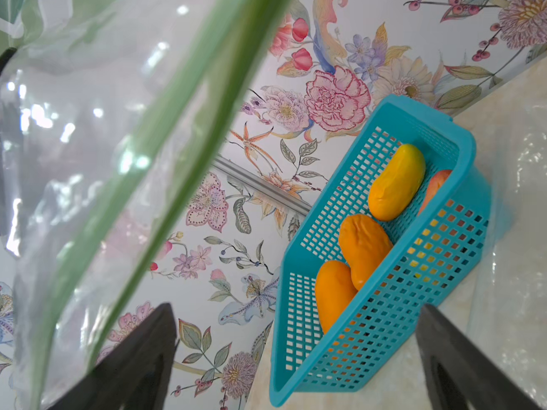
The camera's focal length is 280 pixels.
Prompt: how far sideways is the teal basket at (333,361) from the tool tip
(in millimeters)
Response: 35 millimeters right.

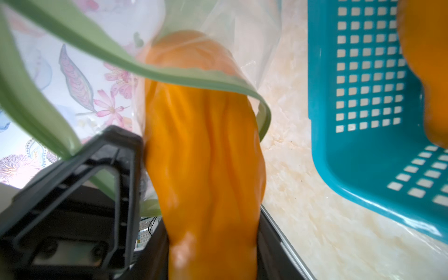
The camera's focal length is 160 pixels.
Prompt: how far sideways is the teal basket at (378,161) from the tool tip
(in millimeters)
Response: 144 millimeters right.

